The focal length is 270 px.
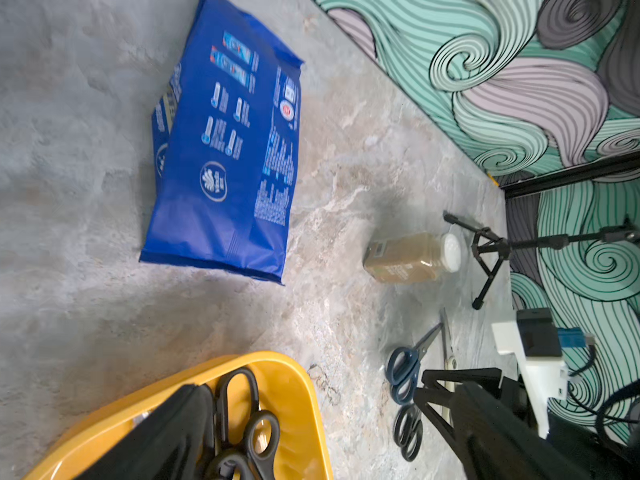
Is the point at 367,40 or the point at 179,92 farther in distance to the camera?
the point at 367,40

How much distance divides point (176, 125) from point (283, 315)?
0.17 meters

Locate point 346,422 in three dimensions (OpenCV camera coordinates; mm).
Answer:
(30, 189, 294)

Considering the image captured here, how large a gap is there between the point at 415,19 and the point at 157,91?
0.38 meters

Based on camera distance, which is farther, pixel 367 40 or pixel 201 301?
pixel 367 40

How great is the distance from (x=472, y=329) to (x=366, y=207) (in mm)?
352

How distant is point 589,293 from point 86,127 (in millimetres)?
952

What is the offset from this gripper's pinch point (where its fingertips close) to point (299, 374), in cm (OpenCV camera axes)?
(-1.7, 3.7, 9.5)

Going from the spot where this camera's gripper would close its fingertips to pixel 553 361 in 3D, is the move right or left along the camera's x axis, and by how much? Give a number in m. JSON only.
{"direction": "right", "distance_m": 0.193}

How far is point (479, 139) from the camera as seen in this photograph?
2.057 ft

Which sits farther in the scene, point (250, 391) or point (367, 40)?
point (367, 40)

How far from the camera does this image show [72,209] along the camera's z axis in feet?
0.59

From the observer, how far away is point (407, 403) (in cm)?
35.9

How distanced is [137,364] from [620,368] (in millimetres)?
912

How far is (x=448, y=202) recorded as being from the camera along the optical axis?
20.79 inches

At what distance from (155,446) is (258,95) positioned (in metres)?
0.24

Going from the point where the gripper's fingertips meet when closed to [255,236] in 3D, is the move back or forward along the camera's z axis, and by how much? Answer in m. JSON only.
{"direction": "forward", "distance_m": 0.137}

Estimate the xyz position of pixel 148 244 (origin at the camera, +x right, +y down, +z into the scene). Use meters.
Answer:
(-0.121, 0.003, 0.195)

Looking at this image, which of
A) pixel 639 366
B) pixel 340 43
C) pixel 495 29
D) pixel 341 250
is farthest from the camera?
pixel 639 366

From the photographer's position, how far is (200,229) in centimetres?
20.6

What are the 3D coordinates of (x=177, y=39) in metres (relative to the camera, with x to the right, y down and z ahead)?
(-0.122, -0.160, 0.237)

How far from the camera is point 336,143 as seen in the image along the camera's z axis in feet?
1.13

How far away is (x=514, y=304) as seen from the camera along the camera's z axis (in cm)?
74.1

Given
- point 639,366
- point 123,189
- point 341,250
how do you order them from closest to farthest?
1. point 123,189
2. point 341,250
3. point 639,366

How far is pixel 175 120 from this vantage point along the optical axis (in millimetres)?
193

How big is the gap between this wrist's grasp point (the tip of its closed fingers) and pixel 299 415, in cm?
13.6

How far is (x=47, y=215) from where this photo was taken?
0.566ft
